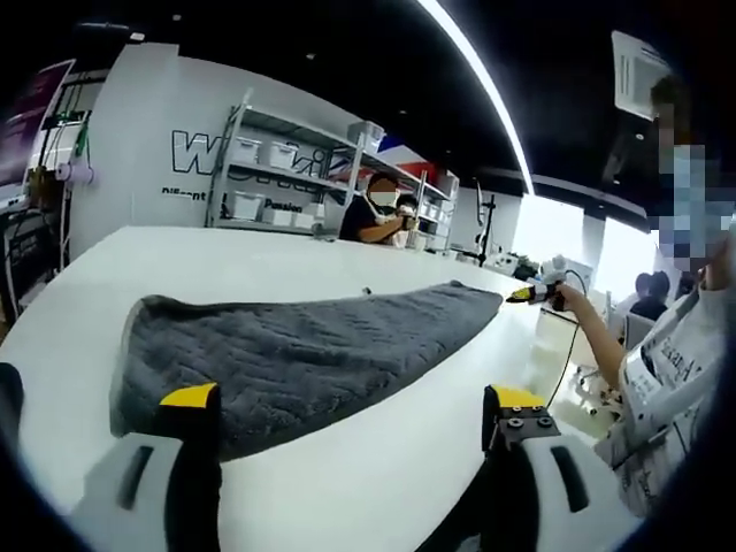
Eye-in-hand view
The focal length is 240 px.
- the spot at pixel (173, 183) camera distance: 182 cm
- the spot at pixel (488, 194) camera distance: 528 cm
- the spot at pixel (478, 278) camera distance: 102 cm
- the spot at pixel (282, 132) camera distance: 239 cm
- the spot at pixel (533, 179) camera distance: 418 cm
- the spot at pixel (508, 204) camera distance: 504 cm
